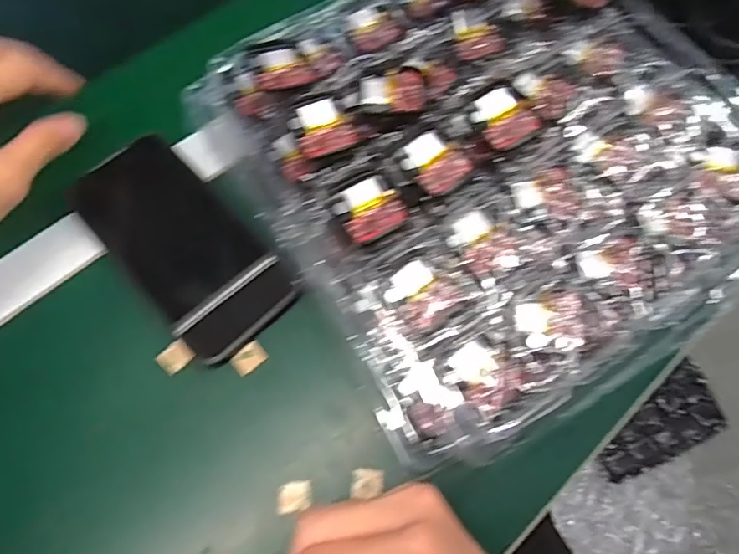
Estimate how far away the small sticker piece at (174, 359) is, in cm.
32.7
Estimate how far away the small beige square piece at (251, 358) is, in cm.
32.9
